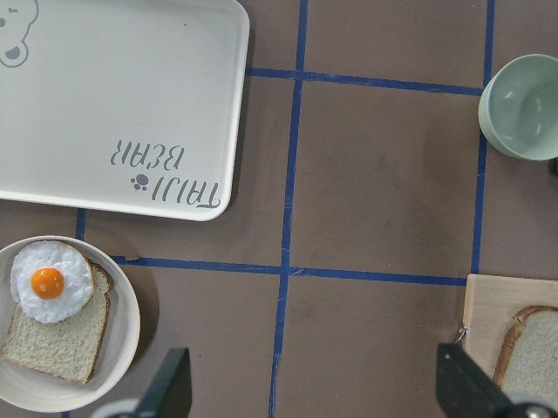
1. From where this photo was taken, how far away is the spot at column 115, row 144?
about 47.7cm
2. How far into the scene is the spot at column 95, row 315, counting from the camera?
about 45.8cm
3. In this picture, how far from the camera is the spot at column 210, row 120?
about 48.3cm
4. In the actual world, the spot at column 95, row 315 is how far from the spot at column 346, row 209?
about 31.7cm
